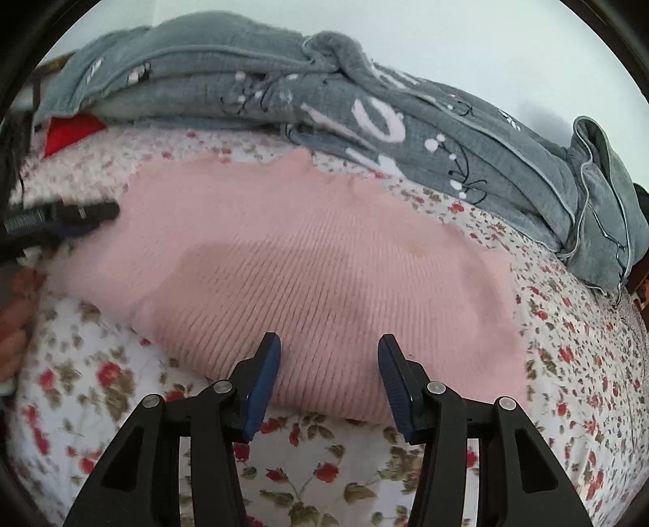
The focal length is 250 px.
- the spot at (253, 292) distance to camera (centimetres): 13.6
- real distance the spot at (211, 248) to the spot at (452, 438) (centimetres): 16.7
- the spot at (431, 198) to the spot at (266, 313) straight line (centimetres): 32.2
